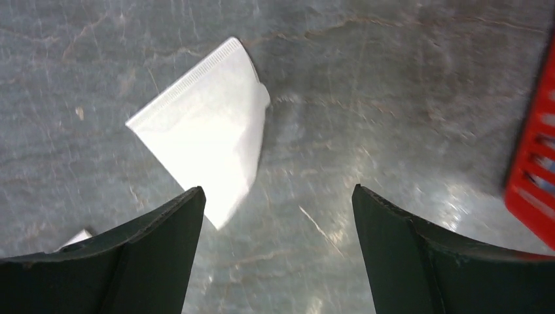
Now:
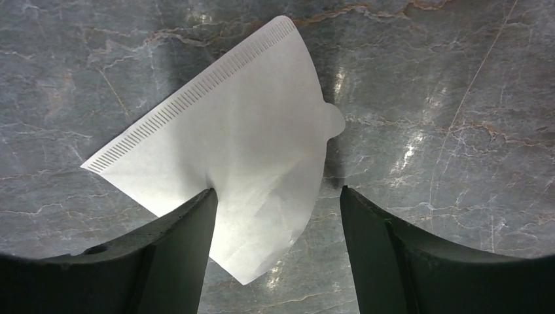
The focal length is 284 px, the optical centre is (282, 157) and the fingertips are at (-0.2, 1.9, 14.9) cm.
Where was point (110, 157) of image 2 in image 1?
[141, 119]
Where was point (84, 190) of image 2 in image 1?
[128, 144]
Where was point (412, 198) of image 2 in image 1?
[338, 159]
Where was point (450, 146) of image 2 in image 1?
[356, 120]
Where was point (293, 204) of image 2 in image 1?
[246, 158]
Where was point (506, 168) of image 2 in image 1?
[402, 138]
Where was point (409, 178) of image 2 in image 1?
[332, 143]
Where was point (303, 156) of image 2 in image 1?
[250, 121]
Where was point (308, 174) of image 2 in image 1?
[254, 135]
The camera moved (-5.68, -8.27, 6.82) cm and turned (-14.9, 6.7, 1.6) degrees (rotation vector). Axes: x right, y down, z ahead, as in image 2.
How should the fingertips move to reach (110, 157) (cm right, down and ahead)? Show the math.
In image 1: (141, 119)
Lens distortion: small
With the camera's turn undone = (141, 119) rotated by (14.9, -6.7, -1.6) degrees = (82, 38)
Disparity in y = 38 - 157 = -119 px
Pixels from centre = 38 - 157 = -119 px
Depth = (focal length × move down - pixels from centre × move ahead) / disparity = (284 × (-8.27) - (-119) × 6.82) / (-119) = (-2348.68 - (-811.58)) / (-119) = -1537.1 / (-119) = 12.9 cm
Right of the camera = (x - centre x) × depth / focal length = (110 - 282) × 12.9 / 284 = -7.8 cm
Down from the camera = (y - centre y) × depth / focal length = (157 - 157) × 12.9 / 284 = 0.0 cm
Offset = (right, down, depth) - fingertips = (-7.8, 0.0, 12.9) - (-0.2, 1.9, 14.9) = (-7.6, -1.9, -2.0) cm
Between the fingers? no
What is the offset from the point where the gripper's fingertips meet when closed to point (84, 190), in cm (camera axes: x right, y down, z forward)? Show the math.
In image 1: (128, 144)
Lens distortion: small
With the camera's turn undone = (128, 144) rotated by (14.9, -6.7, -1.6) degrees = (71, 69)
Disparity in y = 69 - 190 = -121 px
Pixels from centre = 69 - 157 = -88 px
Depth = (focal length × move down - pixels from centre × move ahead) / disparity = (284 × (-8.27) - (-88) × 6.82) / (-121) = (-2348.68 - (-600.16)) / (-121) = -1748.52 / (-121) = 14.5 cm
Right of the camera = (x - centre x) × depth / focal length = (84 - 282) × 14.5 / 284 = -10.1 cm
Down from the camera = (y - centre y) × depth / focal length = (190 - 157) × 14.5 / 284 = 1.7 cm
Offset = (right, down, depth) - fingertips = (-10.1, 1.7, 14.5) - (-0.2, 1.9, 14.9) = (-9.9, -0.2, -0.4) cm
Between the fingers? no
